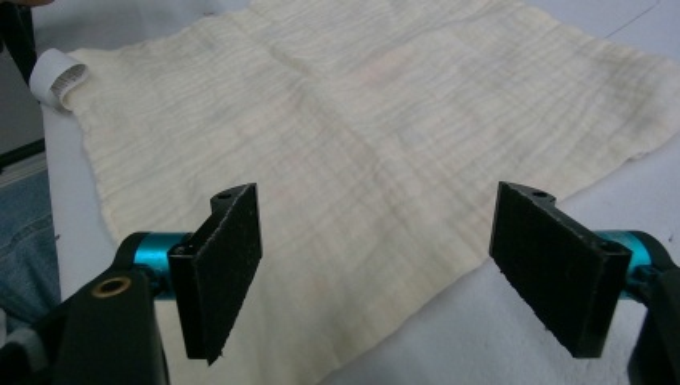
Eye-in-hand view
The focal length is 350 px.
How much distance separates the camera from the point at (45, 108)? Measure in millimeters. roughly 252 millimeters
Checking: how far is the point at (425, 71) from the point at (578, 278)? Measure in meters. roughly 0.173 meters
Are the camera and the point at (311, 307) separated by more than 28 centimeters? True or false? false
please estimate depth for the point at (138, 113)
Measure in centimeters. roughly 23.1 centimeters
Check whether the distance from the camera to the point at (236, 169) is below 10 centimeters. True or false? false
